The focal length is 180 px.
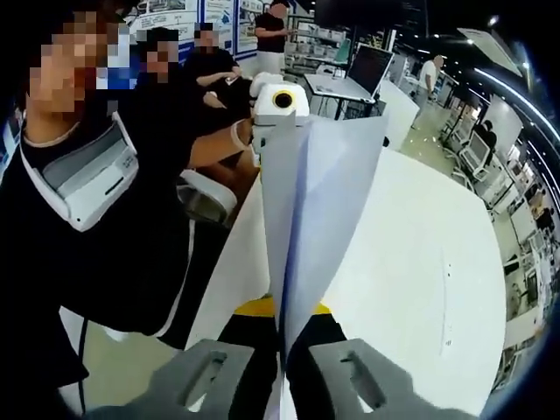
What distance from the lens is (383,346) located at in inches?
9.95

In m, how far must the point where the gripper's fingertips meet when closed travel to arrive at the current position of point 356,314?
0.27

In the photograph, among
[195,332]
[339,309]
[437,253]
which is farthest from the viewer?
[437,253]

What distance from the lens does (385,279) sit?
35.1 cm

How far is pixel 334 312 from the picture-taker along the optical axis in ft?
1.00

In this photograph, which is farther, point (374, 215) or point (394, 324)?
point (374, 215)

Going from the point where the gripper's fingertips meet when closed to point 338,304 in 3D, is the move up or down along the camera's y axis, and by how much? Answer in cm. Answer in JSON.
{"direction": "down", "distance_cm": 12.6}

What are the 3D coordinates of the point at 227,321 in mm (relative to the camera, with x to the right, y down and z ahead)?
(-98, 199, 281)

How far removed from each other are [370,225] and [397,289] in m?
0.18

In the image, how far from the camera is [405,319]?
0.938 ft

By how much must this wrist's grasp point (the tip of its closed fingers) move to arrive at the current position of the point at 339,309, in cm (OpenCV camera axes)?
(10.4, 13.5, 18.3)

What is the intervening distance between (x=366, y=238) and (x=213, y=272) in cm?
35.9

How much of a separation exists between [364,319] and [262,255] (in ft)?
0.84

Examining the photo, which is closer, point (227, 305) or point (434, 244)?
point (227, 305)

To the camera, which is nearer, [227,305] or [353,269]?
[227,305]

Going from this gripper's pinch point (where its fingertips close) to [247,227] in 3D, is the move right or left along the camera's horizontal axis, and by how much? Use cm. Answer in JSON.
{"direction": "left", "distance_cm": 8.9}

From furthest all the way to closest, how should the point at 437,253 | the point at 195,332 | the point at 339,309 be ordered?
the point at 437,253
the point at 339,309
the point at 195,332

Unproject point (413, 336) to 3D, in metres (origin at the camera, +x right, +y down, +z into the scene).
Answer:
(0.295, 0.278, 0.257)

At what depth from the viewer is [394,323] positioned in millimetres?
284

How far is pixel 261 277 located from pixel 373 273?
0.25 metres

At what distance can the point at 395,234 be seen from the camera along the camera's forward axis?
1.414ft

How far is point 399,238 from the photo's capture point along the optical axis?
0.42 m

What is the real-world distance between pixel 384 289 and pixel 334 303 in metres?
0.13

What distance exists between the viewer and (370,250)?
397mm

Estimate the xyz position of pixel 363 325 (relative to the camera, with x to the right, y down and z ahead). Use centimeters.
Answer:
(16.3, 22.6, 28.7)

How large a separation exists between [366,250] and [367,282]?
79mm

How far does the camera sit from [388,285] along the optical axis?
0.34 metres
